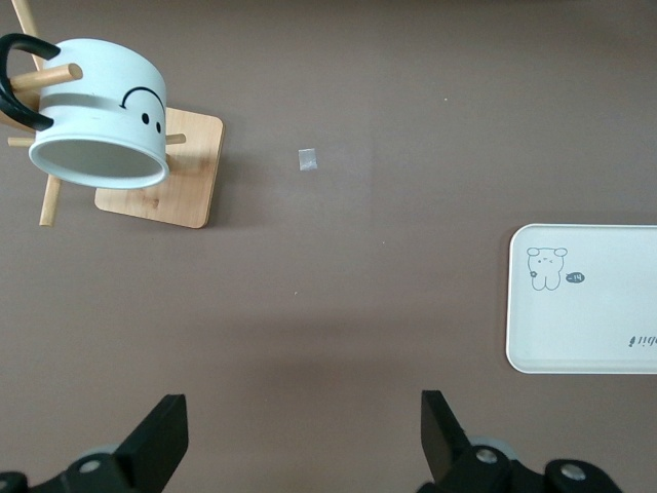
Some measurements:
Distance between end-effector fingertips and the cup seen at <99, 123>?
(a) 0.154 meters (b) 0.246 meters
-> (b) 0.246 meters
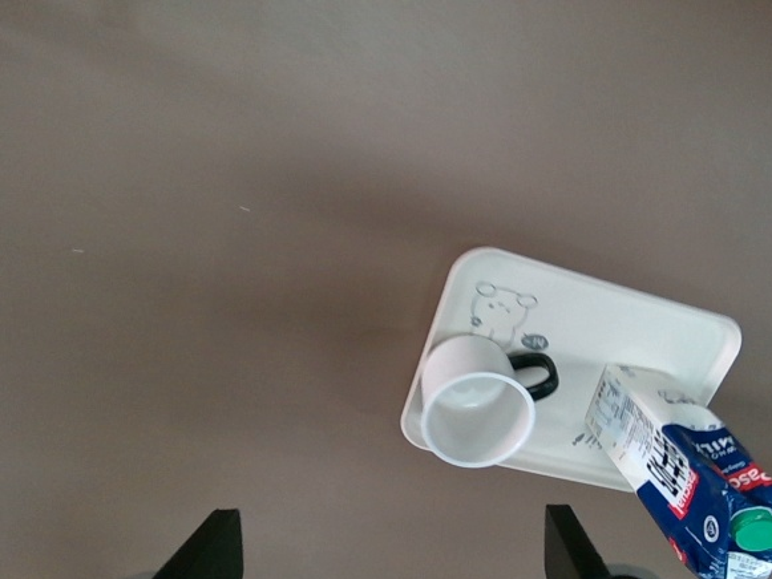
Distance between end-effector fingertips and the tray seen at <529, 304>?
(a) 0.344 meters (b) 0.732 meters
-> (a) 0.344 meters
